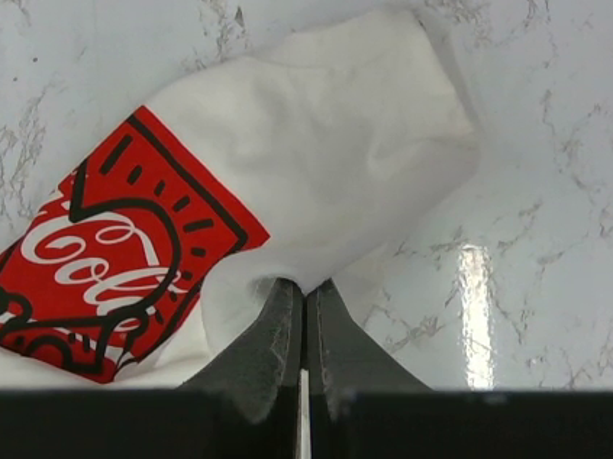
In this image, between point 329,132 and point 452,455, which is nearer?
point 452,455

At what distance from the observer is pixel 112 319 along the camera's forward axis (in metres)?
0.40

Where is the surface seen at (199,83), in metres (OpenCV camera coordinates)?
(-0.073, -0.100, 0.386)

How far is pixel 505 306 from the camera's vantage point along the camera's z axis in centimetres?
36.8

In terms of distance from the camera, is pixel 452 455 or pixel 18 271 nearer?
pixel 452 455

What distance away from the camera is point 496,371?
37.2 centimetres

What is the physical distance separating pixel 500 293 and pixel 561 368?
61 mm

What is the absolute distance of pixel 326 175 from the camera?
0.37m

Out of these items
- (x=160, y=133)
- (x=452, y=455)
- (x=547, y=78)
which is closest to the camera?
(x=452, y=455)

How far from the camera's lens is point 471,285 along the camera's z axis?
372 millimetres

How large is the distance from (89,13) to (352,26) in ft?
0.67

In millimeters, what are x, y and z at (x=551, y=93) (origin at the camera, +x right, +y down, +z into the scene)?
(156, -87, 355)

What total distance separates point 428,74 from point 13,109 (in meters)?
0.32

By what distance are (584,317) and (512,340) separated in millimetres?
47

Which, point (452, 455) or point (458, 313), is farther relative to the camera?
point (458, 313)

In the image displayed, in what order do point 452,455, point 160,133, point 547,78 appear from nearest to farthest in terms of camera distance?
point 452,455, point 547,78, point 160,133

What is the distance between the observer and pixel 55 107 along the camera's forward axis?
0.43m

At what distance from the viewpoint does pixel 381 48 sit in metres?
0.36

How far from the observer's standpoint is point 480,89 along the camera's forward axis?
1.194 ft

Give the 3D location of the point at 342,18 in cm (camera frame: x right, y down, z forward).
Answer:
(2.5, -14.4, 38.0)

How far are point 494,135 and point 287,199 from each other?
0.463 ft

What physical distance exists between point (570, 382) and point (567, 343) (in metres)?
0.03

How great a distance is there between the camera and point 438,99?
35.7cm
